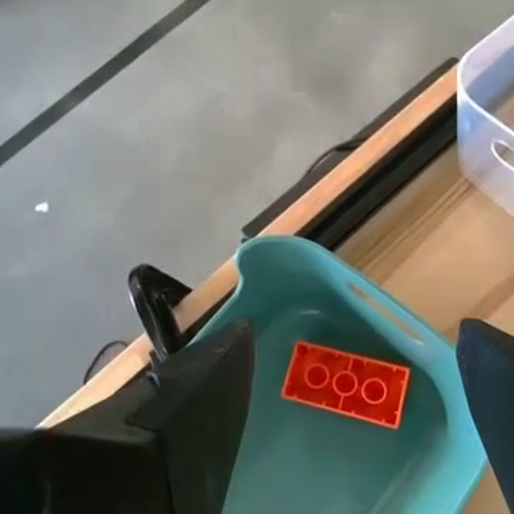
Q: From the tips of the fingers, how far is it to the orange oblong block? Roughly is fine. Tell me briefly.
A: About 153 mm.
